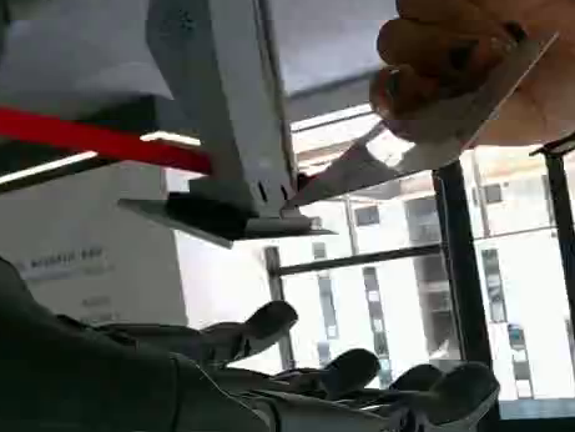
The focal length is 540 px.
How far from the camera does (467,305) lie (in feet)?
10.475

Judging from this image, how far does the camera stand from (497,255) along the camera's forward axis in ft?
10.390

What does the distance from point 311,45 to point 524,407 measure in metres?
2.386

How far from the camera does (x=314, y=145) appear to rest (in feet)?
12.840

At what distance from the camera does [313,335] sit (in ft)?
12.429

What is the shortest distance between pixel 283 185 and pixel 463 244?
7.132 ft

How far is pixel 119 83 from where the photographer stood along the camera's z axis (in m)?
3.023

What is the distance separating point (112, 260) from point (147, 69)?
1146 mm

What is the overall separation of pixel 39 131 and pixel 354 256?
2884 millimetres

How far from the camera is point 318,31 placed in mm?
2632

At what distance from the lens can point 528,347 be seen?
3036 mm

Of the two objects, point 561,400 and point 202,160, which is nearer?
point 202,160

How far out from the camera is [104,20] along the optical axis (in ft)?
7.558

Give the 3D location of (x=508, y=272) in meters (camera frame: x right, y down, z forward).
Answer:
(1.338, 0.342, 3.127)

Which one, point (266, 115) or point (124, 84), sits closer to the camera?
point (266, 115)

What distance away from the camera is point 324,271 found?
377.2 cm

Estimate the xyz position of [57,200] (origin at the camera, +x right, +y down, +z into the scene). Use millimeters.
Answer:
(-1443, -94, 3621)

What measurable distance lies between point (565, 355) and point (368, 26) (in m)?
2.126

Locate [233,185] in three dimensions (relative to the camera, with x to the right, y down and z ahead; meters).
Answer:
(-0.113, -0.066, 1.210)

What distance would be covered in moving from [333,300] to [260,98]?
8.331 feet

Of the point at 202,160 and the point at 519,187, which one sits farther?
the point at 519,187
